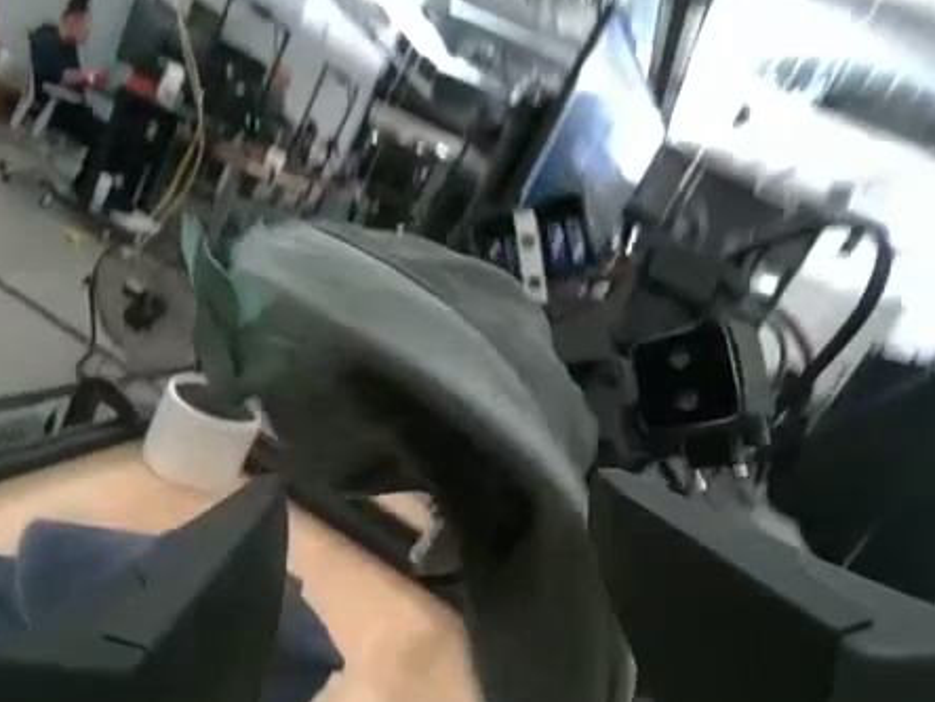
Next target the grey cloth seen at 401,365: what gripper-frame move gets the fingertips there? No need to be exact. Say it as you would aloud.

Zero centimetres to the left, then one centimetre up, then three centimetres forward.

